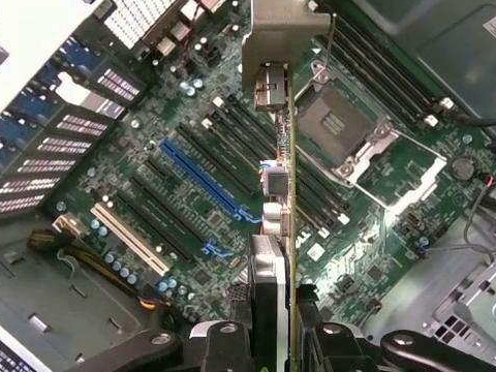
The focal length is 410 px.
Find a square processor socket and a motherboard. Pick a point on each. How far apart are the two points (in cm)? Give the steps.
Square processor socket: pixel (329, 121), depth ≈ 36.4 cm
Motherboard: pixel (165, 197), depth ≈ 36.6 cm
Gap across the image ≈ 16.2 cm
Depth gap = 36.6 − 36.4 = 0.2 cm
Distance = √(gap across the image² + depth gap²) = √(16.2² + 0.2²) = 16.2 cm
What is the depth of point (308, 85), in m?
0.362
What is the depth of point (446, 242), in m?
0.373
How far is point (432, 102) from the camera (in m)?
0.357
